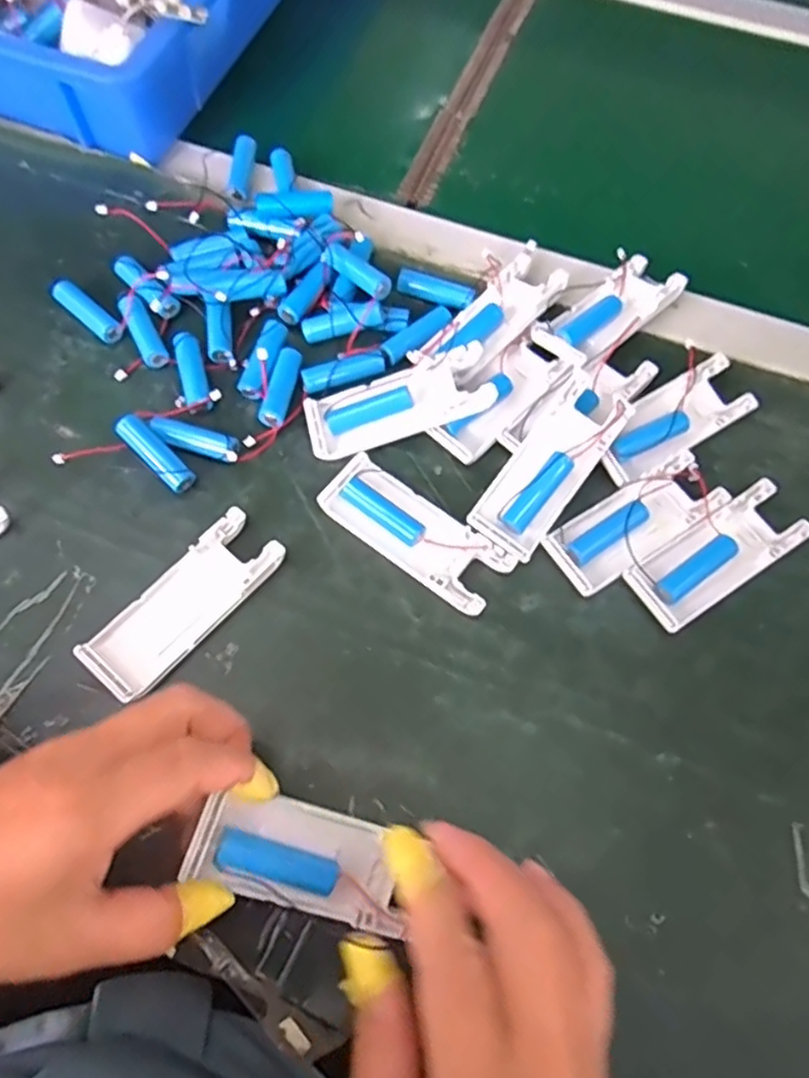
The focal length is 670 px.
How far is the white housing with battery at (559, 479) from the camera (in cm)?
36.9
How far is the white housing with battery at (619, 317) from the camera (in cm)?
41.3
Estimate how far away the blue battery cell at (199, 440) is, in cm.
37.7
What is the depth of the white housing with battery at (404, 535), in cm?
36.1
